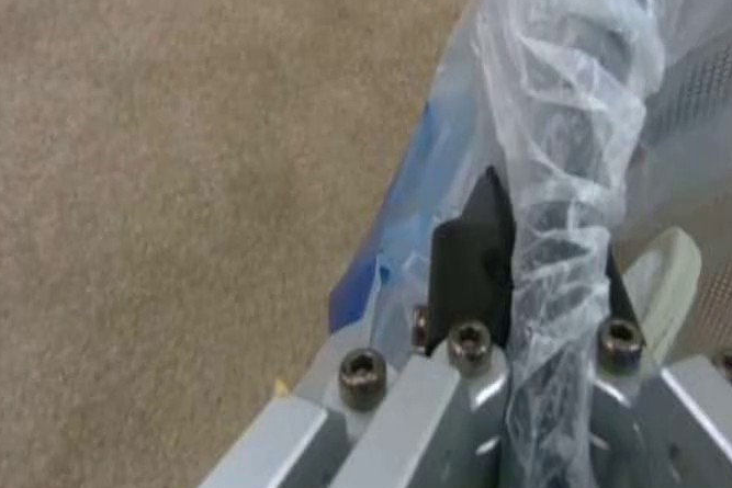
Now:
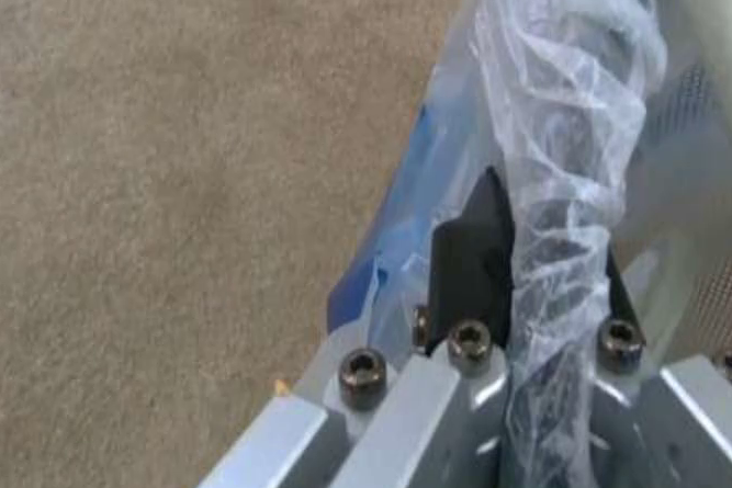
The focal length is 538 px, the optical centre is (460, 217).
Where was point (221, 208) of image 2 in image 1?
[290, 211]
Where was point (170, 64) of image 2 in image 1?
[244, 62]
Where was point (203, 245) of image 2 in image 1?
[272, 246]
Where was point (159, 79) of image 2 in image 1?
[233, 77]
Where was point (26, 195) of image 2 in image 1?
[105, 184]
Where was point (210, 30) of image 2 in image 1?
[282, 30]
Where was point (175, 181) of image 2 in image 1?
[246, 180]
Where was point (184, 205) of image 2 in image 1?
[255, 205]
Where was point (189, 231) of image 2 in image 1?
[258, 231]
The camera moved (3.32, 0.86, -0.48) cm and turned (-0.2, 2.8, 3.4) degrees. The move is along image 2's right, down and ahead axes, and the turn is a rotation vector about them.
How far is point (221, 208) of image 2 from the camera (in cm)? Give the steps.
Same point in image 1: (290, 211)
Lens distortion: small
Corrected for the turn = (290, 211) rotated by (0.2, -2.8, -3.4) degrees = (261, 220)
Shift in x = 261 − 221 = 40 px
Pixels from centre = 261 − 460 = -199 px
Depth = (focal length × move right − pixels from centre × move ahead) / shift = (538 × 3.32 − (-199) × (-0.48)) / 40 = (1786.16 − 95.52) / 40 = 1690.64 / 40 = 42.3 cm
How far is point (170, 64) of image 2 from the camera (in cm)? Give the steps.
Same point in image 1: (244, 62)
Lens distortion: small, but non-square pixels can throw off triangulation
Depth ≈ 44.5 cm
